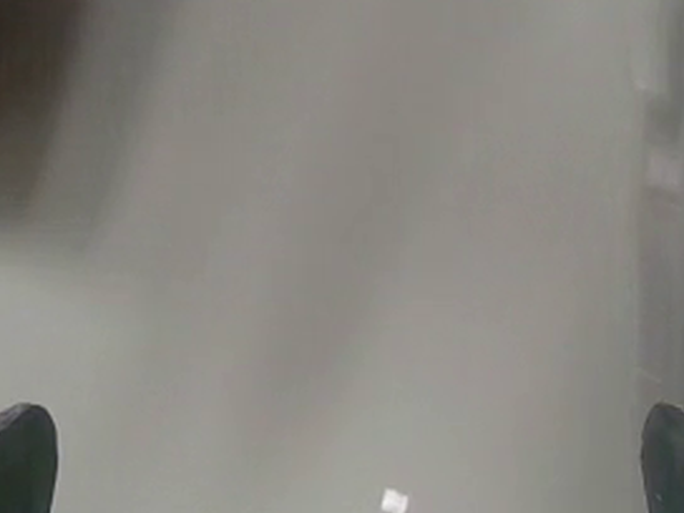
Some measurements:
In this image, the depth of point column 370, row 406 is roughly 13.2 in.
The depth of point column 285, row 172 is 14.4 in.
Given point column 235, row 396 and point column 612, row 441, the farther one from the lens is point column 235, row 396.
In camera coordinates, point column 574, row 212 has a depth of 12.5 in.
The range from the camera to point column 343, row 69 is 14.2 in.
